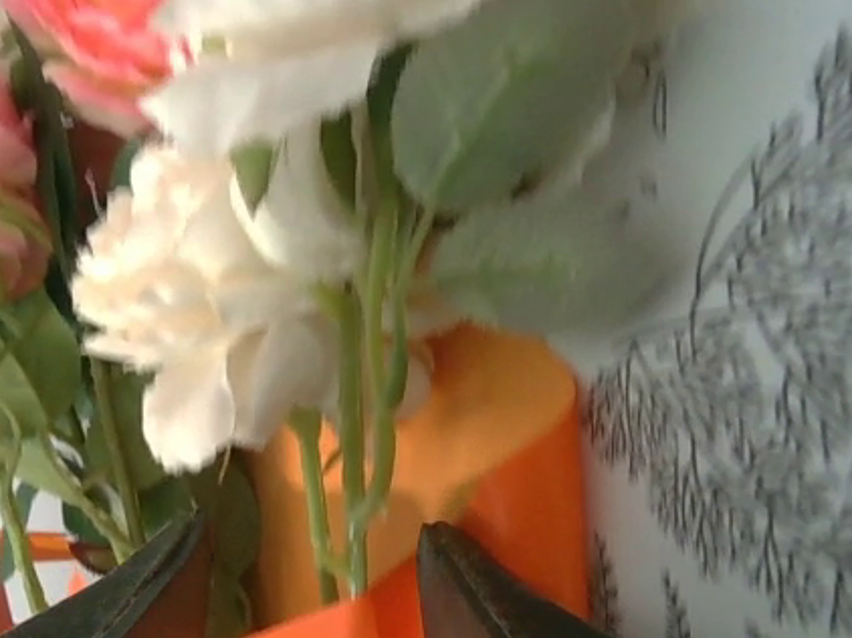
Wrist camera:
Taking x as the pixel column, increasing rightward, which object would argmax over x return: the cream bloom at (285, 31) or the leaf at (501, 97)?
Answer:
The leaf.
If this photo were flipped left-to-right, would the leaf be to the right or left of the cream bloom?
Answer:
Left.
